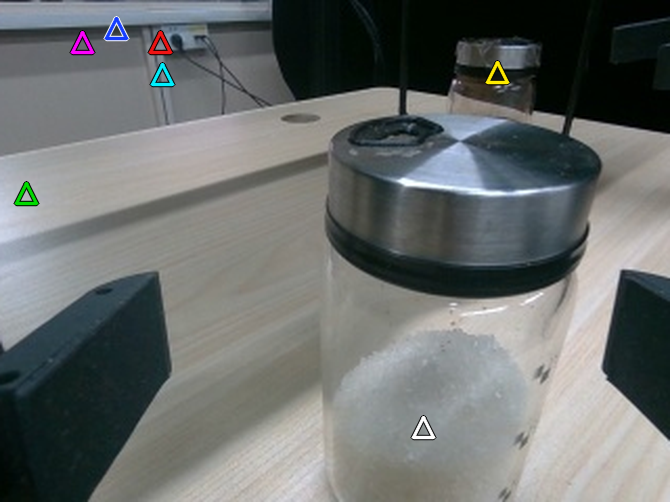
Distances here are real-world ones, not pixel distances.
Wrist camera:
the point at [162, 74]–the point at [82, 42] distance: 25.5 cm.
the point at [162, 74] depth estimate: 158.7 cm.
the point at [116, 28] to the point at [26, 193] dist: 132.5 cm.
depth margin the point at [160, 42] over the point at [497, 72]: 123.3 cm.
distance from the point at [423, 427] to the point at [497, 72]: 27.5 cm.
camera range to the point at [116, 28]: 144.3 cm.
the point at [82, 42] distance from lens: 139.9 cm.
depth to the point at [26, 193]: 37.8 cm.
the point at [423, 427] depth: 10.2 cm.
